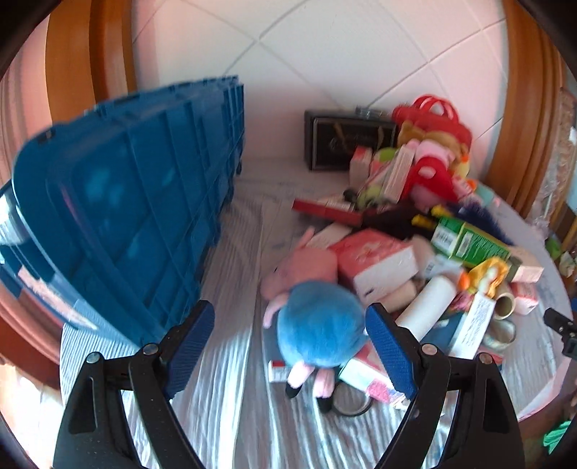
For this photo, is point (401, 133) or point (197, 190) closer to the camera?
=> Point (197, 190).
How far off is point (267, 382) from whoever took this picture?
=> Approximately 24.4 centimetres.
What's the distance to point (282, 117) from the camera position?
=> Approximately 65.6 centimetres.
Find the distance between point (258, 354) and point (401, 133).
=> Approximately 58.9 centimetres.
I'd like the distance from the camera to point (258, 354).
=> Approximately 27.2 centimetres.
